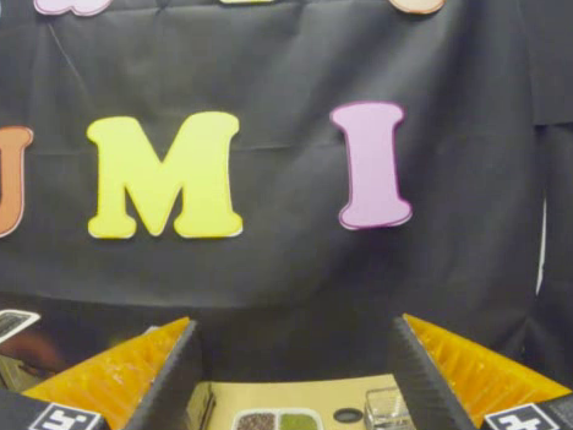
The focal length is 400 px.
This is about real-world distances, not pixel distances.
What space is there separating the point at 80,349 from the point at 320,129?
32.16 inches

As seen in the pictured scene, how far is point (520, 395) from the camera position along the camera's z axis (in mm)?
84

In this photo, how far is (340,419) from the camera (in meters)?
0.630

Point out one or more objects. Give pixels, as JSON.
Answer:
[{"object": "dark toaster oven", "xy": [27, 360]}, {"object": "clear glass container", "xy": [385, 418]}]

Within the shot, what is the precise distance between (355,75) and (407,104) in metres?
0.137

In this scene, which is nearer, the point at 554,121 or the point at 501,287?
the point at 554,121

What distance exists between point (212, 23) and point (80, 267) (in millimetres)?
710

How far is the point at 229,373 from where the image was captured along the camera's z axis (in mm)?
846

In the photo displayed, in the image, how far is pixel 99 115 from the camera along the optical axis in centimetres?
80.7

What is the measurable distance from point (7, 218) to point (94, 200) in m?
0.258

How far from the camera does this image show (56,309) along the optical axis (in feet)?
2.628

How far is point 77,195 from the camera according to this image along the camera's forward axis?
81.1cm

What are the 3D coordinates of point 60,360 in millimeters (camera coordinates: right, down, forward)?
(-491, 382, 700)

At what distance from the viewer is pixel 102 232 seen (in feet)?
2.691

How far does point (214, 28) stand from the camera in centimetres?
79.1

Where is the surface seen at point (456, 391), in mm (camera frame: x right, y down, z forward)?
(47, 60, 95)
